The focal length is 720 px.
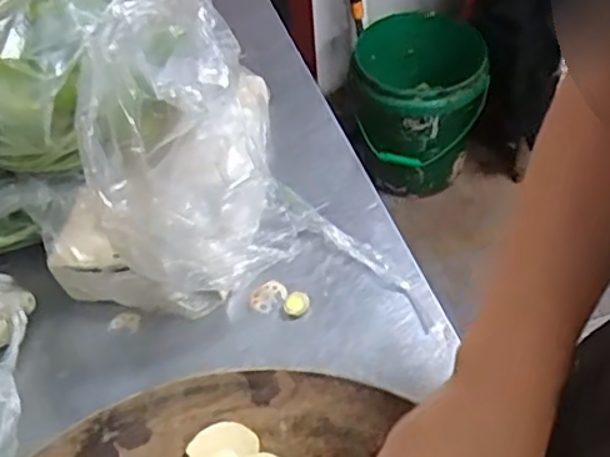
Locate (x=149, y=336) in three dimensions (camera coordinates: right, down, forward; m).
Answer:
(-0.146, 0.102, 0.675)

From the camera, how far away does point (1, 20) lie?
2.091ft

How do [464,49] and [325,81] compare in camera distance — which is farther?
[325,81]

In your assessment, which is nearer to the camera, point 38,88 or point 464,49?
point 38,88

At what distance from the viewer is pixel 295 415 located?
0.518 meters

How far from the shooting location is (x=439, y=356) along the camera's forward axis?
0.621 metres

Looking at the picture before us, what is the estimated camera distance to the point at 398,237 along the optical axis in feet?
2.313

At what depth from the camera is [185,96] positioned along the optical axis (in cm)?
55.3

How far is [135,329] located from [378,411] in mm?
271

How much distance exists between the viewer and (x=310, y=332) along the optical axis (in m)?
0.645

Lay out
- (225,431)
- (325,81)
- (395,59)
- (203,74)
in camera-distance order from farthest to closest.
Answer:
(325,81)
(395,59)
(203,74)
(225,431)

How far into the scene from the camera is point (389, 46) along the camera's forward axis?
1553 millimetres

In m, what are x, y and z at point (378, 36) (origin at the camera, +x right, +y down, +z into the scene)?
(0.157, -0.412, 1.537)

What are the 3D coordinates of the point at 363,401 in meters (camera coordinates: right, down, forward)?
(0.042, 0.125, 0.515)

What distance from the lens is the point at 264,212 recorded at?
0.667 meters

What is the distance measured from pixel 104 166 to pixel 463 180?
4.122 feet

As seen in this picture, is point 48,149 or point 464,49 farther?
point 464,49

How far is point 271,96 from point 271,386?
1.352 feet

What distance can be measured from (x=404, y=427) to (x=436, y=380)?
23.4 centimetres

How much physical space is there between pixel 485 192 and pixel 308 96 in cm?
94.0

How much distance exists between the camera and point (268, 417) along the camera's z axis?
20.43 inches

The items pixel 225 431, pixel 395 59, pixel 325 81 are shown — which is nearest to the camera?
pixel 225 431

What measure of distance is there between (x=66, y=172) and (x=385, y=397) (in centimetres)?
38.1
